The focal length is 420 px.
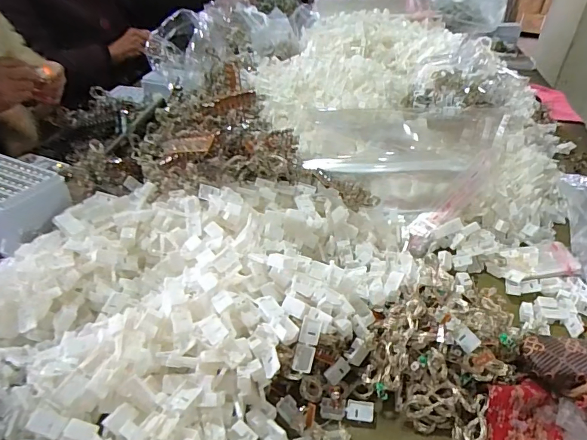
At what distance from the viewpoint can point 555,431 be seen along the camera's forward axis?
1.307 ft

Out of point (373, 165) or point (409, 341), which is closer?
point (409, 341)

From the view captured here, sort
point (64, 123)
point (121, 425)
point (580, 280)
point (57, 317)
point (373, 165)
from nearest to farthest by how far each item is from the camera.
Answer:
point (121, 425)
point (57, 317)
point (580, 280)
point (373, 165)
point (64, 123)

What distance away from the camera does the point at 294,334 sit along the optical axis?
16.19 inches

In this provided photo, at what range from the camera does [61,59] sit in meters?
1.232

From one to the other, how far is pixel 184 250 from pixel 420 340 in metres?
0.297

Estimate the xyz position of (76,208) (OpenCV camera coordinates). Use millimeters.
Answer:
(-292, -14, 601)

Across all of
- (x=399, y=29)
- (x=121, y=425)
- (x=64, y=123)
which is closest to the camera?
(x=121, y=425)

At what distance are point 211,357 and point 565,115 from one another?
3.733ft

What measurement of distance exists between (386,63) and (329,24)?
0.242 meters

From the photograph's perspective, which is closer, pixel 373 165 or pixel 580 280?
pixel 580 280

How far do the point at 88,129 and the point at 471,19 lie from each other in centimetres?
142.0

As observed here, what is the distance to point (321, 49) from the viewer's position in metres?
1.157

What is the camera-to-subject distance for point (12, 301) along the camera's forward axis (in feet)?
1.584

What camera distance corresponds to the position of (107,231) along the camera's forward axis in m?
0.585

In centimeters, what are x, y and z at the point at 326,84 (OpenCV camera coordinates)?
(7.4, -28.7, 90.5)

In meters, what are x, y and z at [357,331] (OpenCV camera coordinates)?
(0.072, 0.123, 0.450)

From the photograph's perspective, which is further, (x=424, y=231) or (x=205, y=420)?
(x=424, y=231)

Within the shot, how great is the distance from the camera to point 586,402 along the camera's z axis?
0.403 m

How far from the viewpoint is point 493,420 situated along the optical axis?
15.66 inches

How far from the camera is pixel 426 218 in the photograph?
66.0 cm

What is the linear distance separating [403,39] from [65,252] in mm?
1086

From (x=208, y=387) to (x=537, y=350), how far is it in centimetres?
35.3
